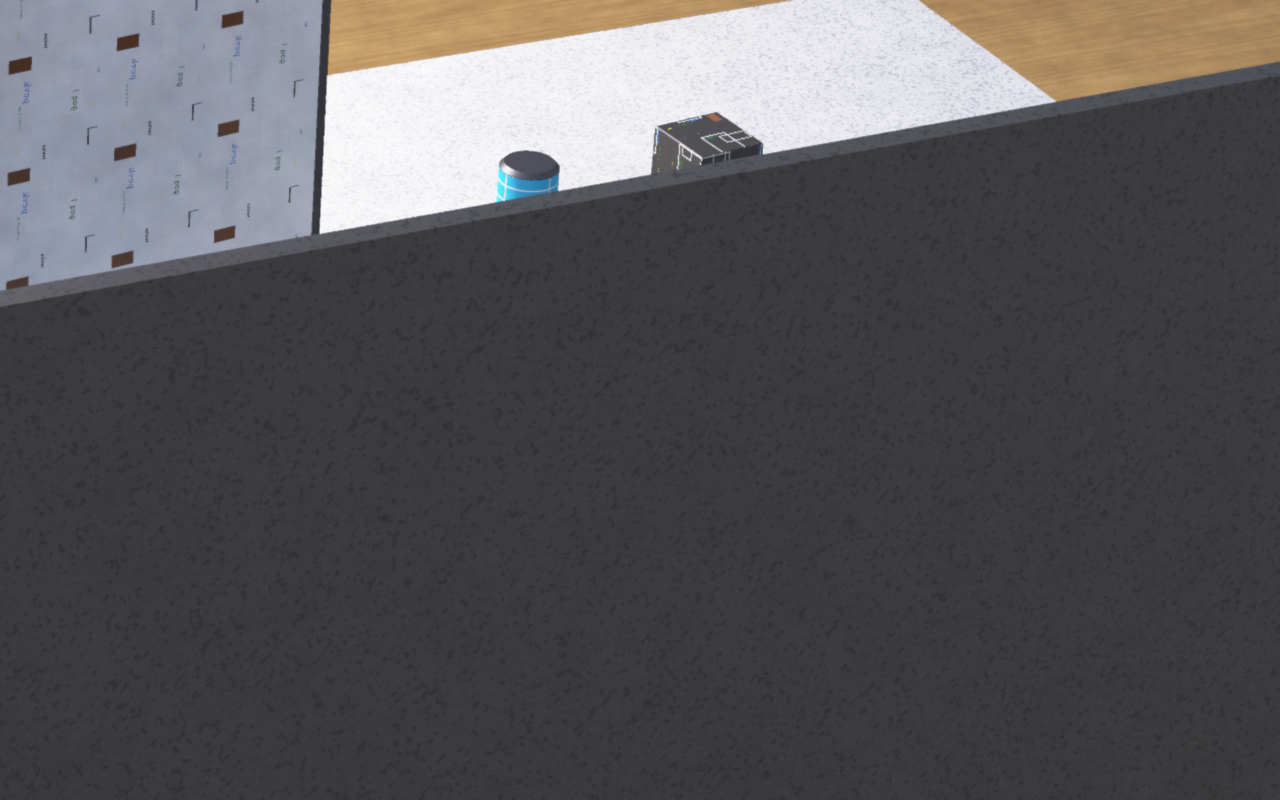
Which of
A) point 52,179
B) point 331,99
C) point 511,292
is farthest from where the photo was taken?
point 331,99

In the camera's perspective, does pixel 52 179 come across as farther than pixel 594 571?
Yes

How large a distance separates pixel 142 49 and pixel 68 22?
7.6 cm

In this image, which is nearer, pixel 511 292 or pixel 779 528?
pixel 511 292

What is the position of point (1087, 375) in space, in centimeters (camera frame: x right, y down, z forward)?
(33.1, -1.8, 335.6)

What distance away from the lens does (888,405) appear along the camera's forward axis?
3.270 metres

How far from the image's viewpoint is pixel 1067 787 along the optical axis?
355.6 centimetres

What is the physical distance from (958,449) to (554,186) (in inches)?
27.12

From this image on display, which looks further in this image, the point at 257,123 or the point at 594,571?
the point at 257,123

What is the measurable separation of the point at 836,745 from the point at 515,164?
72.1cm

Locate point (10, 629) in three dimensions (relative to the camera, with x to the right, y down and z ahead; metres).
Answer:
(-0.412, 0.150, 2.971)

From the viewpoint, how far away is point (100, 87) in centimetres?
353.7

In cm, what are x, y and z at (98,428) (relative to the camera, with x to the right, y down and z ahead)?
(-35.0, 1.8, 293.1)

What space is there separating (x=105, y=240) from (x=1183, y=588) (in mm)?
894

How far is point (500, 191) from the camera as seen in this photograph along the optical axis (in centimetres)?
390.5

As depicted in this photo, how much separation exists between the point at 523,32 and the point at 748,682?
307.9 cm

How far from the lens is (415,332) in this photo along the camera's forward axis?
302.4 cm

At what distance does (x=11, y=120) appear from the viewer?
3500mm

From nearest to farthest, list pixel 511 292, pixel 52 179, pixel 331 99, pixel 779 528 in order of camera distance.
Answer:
1. pixel 511 292
2. pixel 779 528
3. pixel 52 179
4. pixel 331 99

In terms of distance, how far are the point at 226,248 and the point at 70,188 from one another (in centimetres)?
17.1

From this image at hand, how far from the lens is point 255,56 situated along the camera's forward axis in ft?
11.863

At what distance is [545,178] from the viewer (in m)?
3.888

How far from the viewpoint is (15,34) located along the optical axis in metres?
3.466
